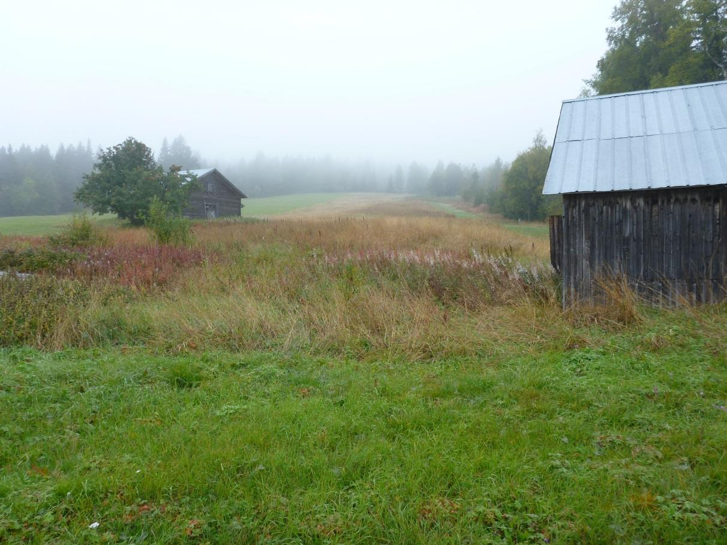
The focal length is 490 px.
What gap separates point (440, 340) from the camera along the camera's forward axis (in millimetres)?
6430

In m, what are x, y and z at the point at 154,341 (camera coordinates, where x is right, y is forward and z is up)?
(-2.85, 6.73, -0.94)

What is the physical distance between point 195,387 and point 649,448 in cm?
417

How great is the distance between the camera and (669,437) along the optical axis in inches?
150

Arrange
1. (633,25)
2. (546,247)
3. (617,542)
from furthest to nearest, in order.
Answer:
(633,25), (546,247), (617,542)

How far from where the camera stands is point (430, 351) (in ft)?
20.5

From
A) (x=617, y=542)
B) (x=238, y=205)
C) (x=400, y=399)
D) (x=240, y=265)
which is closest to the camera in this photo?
(x=617, y=542)

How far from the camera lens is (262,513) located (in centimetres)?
309

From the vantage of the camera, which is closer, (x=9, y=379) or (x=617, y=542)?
(x=617, y=542)

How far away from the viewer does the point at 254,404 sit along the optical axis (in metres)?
4.60

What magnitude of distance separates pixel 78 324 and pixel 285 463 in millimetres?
5026

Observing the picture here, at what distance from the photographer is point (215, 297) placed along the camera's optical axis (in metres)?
8.98

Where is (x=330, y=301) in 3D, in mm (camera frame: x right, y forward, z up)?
(-549, 8125, -485)

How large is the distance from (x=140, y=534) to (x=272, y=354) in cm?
325

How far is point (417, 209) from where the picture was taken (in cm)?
4781

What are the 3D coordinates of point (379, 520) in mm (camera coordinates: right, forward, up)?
(101, 3023, -1520)

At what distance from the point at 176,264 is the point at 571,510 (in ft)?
37.0

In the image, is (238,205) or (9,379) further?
(238,205)

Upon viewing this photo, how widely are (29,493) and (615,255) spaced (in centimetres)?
869

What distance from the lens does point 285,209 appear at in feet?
200

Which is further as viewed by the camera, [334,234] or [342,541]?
[334,234]

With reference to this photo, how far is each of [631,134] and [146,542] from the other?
32.8 feet

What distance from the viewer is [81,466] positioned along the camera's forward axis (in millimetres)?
3541
